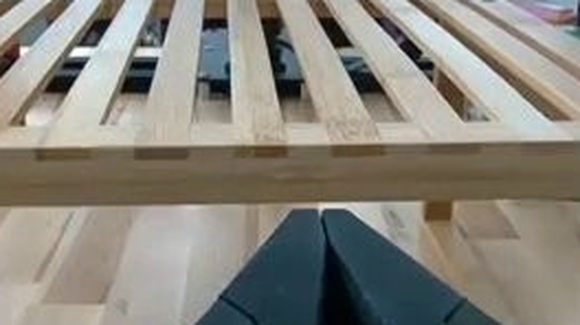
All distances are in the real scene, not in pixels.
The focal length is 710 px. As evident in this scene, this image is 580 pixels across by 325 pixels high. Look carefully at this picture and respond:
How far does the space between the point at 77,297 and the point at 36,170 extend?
9.41 inches

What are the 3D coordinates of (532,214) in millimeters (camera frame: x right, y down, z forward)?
(178, 37, 533)

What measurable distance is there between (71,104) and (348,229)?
0.16 metres

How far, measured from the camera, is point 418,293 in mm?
78

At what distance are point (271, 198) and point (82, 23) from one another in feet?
0.53

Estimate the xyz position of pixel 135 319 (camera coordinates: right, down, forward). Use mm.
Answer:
(-88, 88, 404)

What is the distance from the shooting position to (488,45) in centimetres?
30.7

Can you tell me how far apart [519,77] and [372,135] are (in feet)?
0.30

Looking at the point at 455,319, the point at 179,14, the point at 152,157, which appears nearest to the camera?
the point at 455,319

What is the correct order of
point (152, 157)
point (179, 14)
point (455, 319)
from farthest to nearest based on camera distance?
point (179, 14), point (152, 157), point (455, 319)

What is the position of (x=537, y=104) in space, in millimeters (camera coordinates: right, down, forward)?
(90, -22, 262)

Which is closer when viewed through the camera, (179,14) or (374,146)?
(374,146)

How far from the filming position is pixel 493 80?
26.6cm

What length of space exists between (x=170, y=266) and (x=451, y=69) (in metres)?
0.25

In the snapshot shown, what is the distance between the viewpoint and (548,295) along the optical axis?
0.44 metres

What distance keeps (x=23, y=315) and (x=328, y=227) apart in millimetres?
353

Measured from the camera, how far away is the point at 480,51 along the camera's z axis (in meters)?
0.32

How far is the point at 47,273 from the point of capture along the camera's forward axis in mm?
443

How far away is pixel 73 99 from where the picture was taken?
0.24 meters

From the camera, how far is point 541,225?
0.52 meters

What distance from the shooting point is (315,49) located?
11.64 inches
